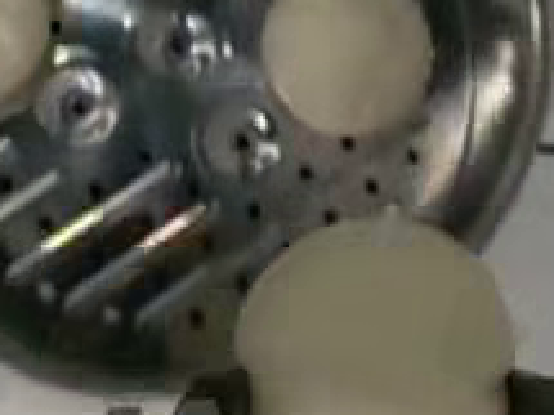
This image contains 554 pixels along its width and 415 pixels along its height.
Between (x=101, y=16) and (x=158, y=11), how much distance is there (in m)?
0.024

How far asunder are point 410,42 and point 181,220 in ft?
0.403

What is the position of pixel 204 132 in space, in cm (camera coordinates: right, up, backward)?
(-3.1, 3.2, -37.4)

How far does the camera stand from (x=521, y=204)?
559mm

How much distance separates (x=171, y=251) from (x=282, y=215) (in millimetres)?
50

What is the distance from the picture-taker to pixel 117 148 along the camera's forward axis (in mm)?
365

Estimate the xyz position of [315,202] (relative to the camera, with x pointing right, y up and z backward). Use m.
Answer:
(0.018, 0.002, -0.376)

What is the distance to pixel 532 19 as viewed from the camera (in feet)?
1.102

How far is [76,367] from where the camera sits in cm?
30.3

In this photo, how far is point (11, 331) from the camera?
0.326 metres

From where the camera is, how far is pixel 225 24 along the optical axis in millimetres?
382

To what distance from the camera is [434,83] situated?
38.3cm

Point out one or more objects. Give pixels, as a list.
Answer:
- bun [374,336]

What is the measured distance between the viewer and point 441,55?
0.381 m

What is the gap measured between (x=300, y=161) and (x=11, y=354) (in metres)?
0.148
